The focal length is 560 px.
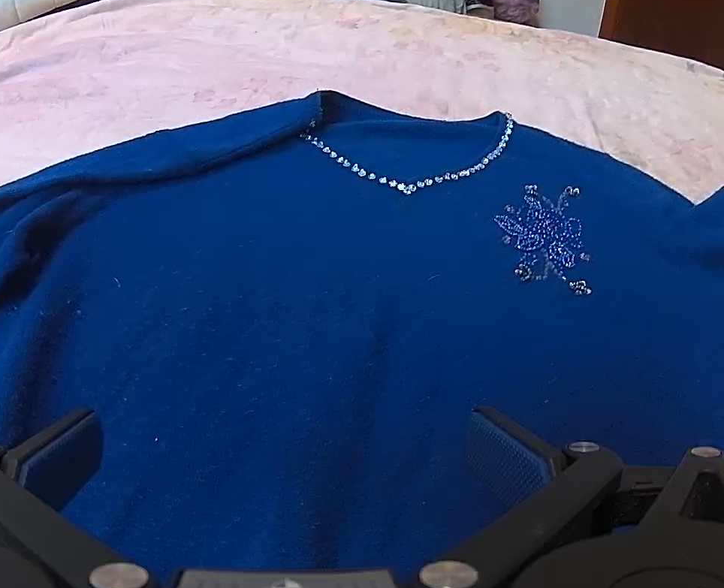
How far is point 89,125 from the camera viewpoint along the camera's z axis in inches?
15.54

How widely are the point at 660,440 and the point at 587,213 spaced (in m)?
0.180

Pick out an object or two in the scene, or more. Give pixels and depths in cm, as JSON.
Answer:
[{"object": "blue sweater", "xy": [330, 320], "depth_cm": 26.2}, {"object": "pink bedspread", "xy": [157, 72], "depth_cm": 48.3}, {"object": "beaded neckline", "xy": [405, 187], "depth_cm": 35.6}]

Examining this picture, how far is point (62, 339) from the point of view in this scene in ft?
0.760

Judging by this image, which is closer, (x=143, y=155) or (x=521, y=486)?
(x=521, y=486)

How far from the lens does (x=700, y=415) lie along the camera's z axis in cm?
23.6

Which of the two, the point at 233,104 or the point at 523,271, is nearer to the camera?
the point at 523,271

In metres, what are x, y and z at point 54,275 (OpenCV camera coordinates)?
(-0.159, -0.009, 0.259)

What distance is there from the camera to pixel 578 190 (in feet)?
1.246

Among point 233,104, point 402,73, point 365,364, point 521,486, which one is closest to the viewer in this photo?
point 521,486

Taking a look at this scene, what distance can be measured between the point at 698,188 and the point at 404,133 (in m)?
0.266

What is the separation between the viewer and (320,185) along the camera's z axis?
0.350 meters

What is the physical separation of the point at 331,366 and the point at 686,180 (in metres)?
0.374

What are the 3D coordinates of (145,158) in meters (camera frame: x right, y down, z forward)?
(-0.141, -0.089, 0.340)

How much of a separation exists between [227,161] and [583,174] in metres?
0.261

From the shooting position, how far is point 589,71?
613 millimetres

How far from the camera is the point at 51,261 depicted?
26.6 cm

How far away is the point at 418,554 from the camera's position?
182mm
